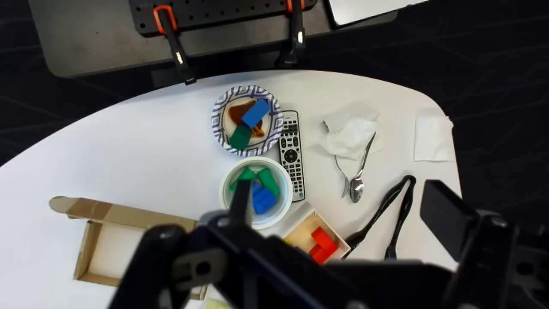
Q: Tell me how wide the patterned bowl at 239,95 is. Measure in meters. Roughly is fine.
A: Roughly 0.15 meters
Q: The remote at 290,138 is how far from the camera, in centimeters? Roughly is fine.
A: Roughly 70 centimeters
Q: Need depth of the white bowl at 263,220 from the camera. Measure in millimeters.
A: Roughly 676 millimeters
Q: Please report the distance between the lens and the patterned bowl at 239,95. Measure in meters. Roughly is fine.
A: Roughly 0.67 meters
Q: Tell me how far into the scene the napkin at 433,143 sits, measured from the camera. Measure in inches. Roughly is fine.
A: Roughly 31 inches
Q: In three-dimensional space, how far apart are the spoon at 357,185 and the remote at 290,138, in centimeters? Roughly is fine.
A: Roughly 20 centimeters
